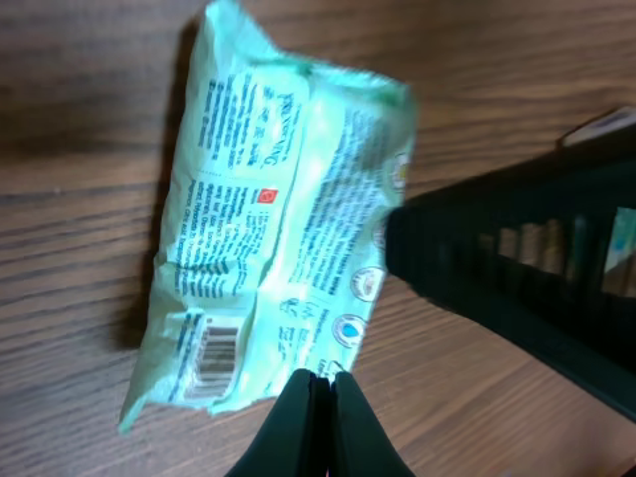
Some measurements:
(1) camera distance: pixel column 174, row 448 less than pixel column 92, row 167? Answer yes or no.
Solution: No.
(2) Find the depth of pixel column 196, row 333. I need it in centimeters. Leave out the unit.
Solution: 12.6
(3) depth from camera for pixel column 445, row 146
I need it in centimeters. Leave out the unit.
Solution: 18.5
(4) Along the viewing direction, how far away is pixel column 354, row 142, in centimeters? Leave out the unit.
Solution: 12.7
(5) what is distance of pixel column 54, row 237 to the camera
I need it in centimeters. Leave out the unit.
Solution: 12.5
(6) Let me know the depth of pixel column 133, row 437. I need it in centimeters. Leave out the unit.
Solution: 15.5
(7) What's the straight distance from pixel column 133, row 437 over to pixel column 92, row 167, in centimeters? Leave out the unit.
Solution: 9.8
